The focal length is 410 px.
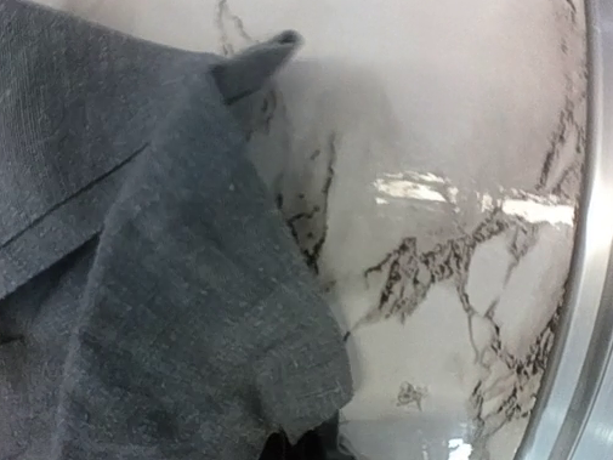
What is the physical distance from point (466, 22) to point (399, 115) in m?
0.028

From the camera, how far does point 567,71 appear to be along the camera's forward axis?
78mm

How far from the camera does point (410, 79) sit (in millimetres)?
82

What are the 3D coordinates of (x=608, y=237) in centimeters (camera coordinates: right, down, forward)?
(7.6, 0.1, 8.4)

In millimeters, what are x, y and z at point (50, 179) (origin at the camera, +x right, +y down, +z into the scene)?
(-60, -12, 83)

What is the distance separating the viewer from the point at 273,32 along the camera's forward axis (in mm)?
82

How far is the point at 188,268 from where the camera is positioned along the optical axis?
0.083 m

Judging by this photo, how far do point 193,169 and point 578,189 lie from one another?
87mm

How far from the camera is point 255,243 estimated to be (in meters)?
0.084

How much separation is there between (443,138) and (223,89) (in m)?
0.047

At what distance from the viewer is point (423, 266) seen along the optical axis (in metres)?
0.087

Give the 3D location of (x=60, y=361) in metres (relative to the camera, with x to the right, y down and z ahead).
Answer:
(-0.065, 0.035, 0.092)

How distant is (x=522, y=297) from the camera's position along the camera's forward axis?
0.086 metres

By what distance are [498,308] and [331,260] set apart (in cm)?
4.1

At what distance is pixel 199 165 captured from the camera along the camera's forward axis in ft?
0.260

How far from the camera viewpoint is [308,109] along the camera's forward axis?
3.30 inches

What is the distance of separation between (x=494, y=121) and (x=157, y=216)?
7.5 cm

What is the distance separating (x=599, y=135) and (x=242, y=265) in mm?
90
